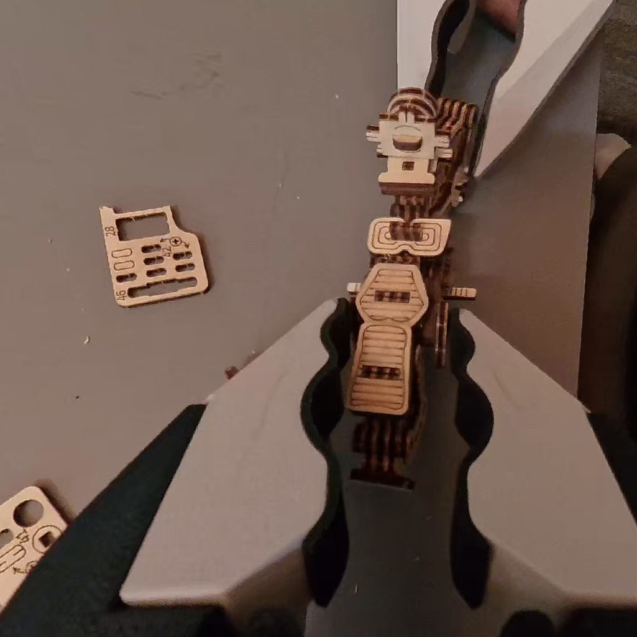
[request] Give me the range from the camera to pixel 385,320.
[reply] approx. 128 millimeters
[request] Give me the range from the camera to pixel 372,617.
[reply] approx. 140 millimeters
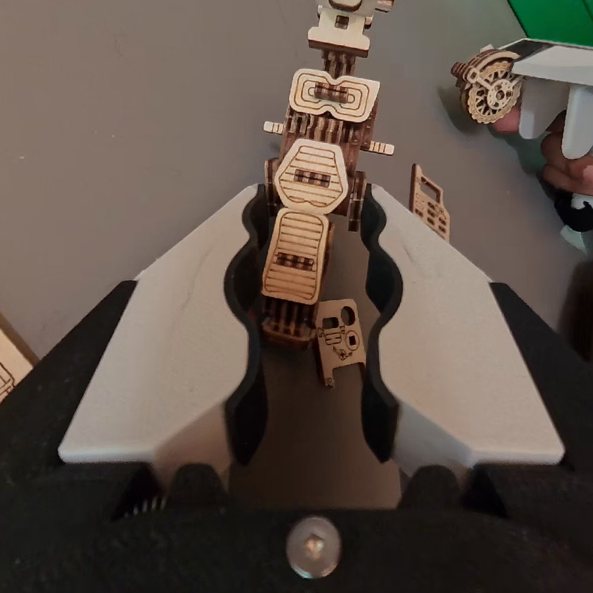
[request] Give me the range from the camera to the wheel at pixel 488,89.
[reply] approx. 224 millimeters
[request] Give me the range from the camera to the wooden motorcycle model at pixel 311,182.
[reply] approx. 118 millimeters
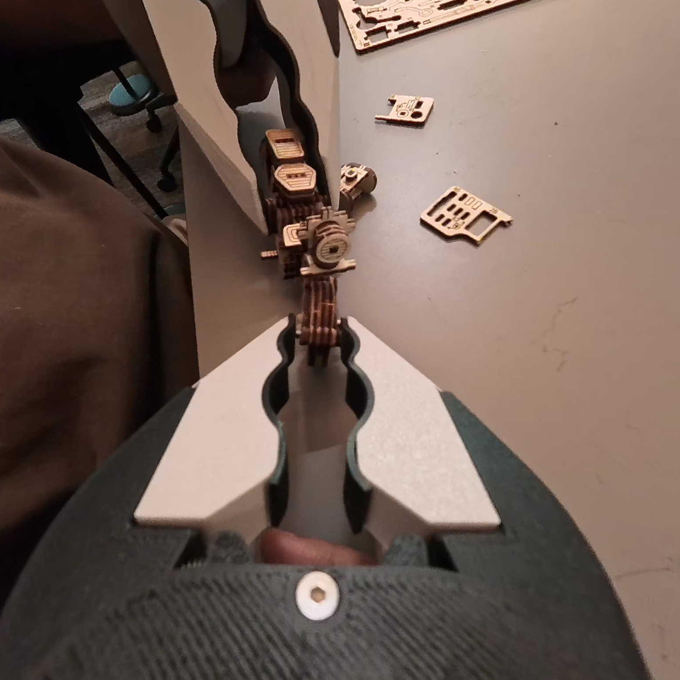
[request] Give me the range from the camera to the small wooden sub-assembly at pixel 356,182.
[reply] approx. 197 millimeters
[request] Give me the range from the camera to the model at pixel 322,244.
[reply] approx. 134 millimeters
